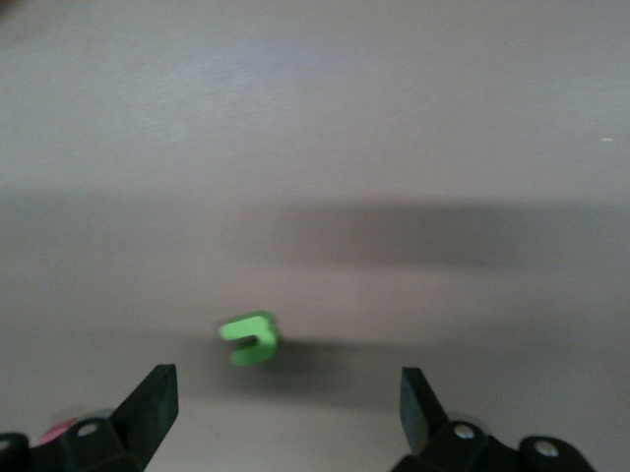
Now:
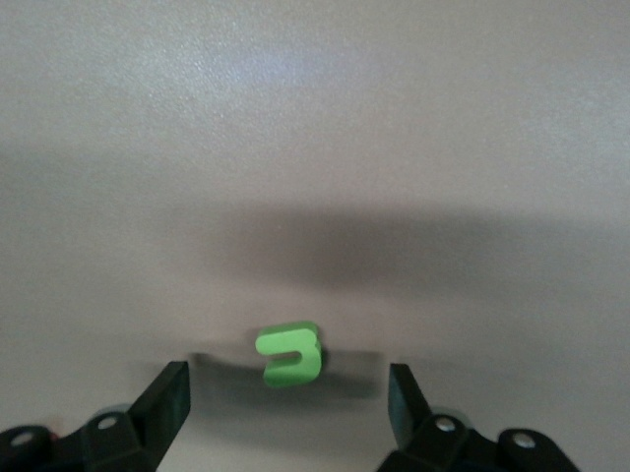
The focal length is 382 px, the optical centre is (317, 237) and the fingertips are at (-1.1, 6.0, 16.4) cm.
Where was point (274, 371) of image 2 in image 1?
[239, 352]
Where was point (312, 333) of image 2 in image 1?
[266, 320]
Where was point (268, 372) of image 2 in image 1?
[234, 353]
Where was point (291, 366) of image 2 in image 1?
[253, 347]
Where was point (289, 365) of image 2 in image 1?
[251, 347]
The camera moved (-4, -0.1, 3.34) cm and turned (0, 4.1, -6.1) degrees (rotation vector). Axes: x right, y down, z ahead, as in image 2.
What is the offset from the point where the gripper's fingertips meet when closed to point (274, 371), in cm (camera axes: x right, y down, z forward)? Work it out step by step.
Same point in image 1: (239, 352)
Lens distortion: small
Corrected for the turn = (239, 352) rotated by (0, -4.1, 6.1) degrees = (198, 344)
Parallax in x = 198 − 274 = -76 px
Pixels from centre = 198 − 317 = -119 px
Depth = (focal length × move right − pixels from centre × move ahead) / parallax = (382 × (-4) − (-119) × 3.34) / (-76) = (-1528 − (-397.46)) / (-76) = -1130.54 / (-76) = 14.9 cm
Right of the camera = (x − centre x) × depth / focal length = (274 − 317) × 14.9 / 382 = -1.7 cm
Down from the camera = (y − centre y) × depth / focal length = (371 − 237) × 14.9 / 382 = 5.2 cm
From the fingertips = (right, down, depth) − fingertips = (-1.7, 5.2, 14.9) − (-1.1, 6.0, 16.4) = (-0.6, -0.8, -1.5) cm
Would closing now pinch that exact spot? yes
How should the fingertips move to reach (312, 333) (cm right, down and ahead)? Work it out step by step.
Same point in image 1: (266, 320)
Lens distortion: small
Corrected for the turn = (266, 320) rotated by (0, -4.1, 6.1) degrees = (229, 314)
Parallax in x = 229 − 312 = -83 px
Pixels from centre = 229 − 317 = -88 px
Depth = (focal length × move right − pixels from centre × move ahead) / parallax = (382 × (-4) − (-88) × 3.34) / (-83) = (-1528 − (-293.92)) / (-83) = -1234.08 / (-83) = 14.9 cm
Right of the camera = (x − centre x) × depth / focal length = (312 − 317) × 14.9 / 382 = -0.2 cm
Down from the camera = (y − centre y) × depth / focal length = (333 − 237) × 14.9 / 382 = 3.7 cm
From the fingertips = (right, down, depth) − fingertips = (-0.2, 3.7, 14.9) − (-1.1, 6.0, 16.4) = (0.9, -2.3, -1.5) cm
Would closing now pinch that exact spot? no
